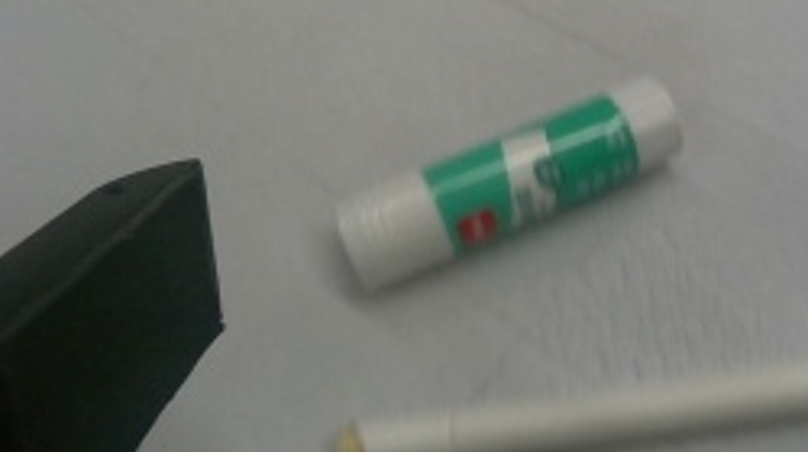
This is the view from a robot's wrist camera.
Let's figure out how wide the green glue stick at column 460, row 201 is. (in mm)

25 millimeters

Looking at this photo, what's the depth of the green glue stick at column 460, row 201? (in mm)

186 millimeters

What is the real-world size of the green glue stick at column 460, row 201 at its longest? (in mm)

96 millimeters

